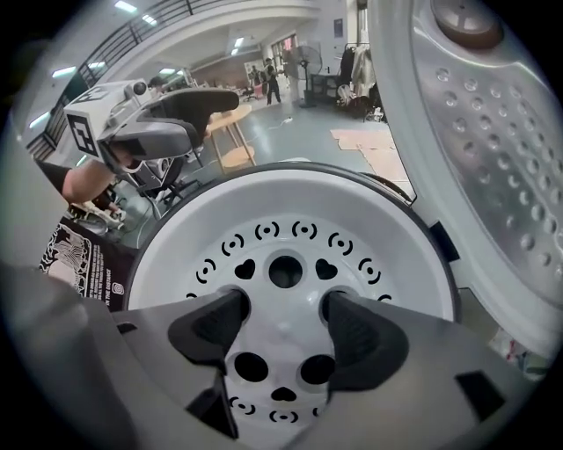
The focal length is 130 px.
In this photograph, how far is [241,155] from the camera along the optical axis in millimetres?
1883

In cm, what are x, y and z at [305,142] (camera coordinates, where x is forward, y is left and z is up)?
(271.5, -50.7, 197.3)

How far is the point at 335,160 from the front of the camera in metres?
2.292

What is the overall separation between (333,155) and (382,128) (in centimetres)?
237.1

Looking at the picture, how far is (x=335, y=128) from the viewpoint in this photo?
114.28 inches

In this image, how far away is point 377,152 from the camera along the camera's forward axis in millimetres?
2262

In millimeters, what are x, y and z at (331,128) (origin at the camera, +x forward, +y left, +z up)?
(2928, -1260, 2656)

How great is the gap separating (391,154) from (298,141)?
2136 mm

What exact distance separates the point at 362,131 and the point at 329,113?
154.7cm

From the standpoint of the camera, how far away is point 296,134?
294.9cm

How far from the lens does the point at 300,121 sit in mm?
3341

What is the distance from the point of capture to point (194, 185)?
96.99 inches

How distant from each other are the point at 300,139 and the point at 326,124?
116.4 centimetres

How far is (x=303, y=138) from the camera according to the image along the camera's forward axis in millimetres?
2824

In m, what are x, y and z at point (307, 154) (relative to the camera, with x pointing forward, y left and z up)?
(2.501, -0.491, 1.536)

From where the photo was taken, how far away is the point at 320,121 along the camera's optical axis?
3.203 meters
